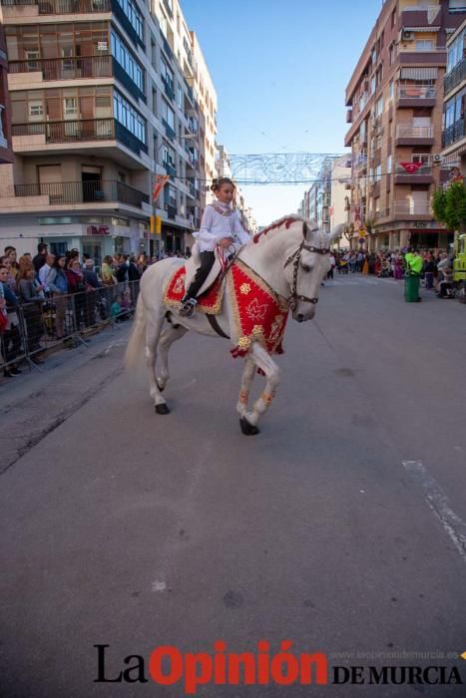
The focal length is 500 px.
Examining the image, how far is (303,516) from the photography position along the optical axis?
344 centimetres

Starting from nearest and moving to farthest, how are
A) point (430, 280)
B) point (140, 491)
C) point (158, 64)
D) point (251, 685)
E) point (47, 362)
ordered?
point (251, 685) → point (140, 491) → point (47, 362) → point (430, 280) → point (158, 64)

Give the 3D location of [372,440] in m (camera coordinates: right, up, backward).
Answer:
(1.34, -0.88, -4.81)

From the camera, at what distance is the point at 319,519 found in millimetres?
3398

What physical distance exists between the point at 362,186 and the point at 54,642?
216 feet

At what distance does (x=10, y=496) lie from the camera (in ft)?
12.7

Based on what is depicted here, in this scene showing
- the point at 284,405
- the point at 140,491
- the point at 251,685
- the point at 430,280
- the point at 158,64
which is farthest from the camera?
the point at 158,64

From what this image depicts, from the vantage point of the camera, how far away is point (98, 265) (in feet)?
98.1

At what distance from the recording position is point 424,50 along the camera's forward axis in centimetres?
4450

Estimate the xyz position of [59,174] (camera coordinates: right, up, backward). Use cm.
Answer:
(-1045, 1048, -3012)

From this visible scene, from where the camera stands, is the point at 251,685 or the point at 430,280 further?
the point at 430,280

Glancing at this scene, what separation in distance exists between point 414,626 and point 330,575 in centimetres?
51

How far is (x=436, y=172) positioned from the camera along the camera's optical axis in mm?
45188

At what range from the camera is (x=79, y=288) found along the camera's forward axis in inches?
463

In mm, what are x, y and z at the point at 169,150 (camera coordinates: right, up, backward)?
(-5656, 17632, -44312)

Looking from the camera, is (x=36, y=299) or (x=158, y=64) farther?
(x=158, y=64)

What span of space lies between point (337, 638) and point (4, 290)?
7708mm

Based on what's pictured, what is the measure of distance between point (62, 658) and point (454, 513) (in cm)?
260

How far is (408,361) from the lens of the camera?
8.46 metres

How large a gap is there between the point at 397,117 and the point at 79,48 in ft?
98.2

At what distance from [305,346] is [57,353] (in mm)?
4935

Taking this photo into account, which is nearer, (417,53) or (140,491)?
(140,491)

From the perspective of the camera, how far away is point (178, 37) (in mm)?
48781
